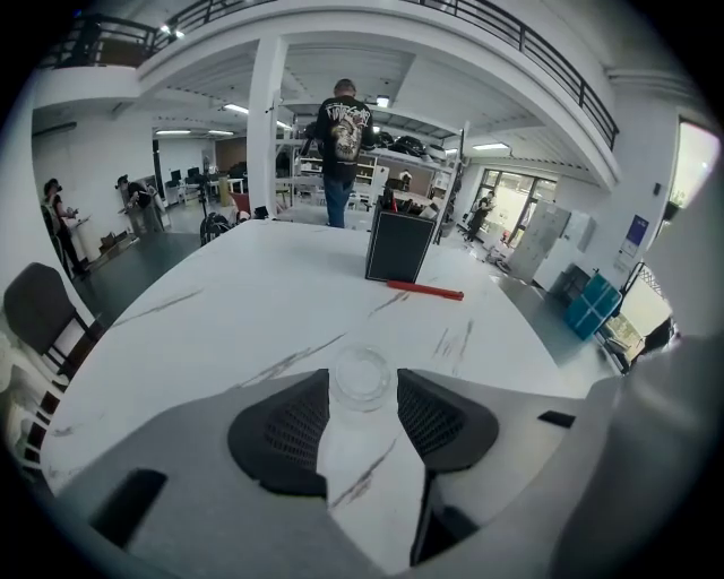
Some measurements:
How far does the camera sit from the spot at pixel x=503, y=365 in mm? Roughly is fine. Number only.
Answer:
179
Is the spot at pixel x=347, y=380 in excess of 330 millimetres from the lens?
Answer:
No
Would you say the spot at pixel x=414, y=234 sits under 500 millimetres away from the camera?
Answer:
Yes
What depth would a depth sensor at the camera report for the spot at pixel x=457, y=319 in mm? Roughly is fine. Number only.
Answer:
242
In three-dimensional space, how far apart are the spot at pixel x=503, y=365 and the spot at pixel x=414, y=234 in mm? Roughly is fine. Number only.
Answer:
223
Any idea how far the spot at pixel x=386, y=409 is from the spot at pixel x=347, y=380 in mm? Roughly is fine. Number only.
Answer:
44
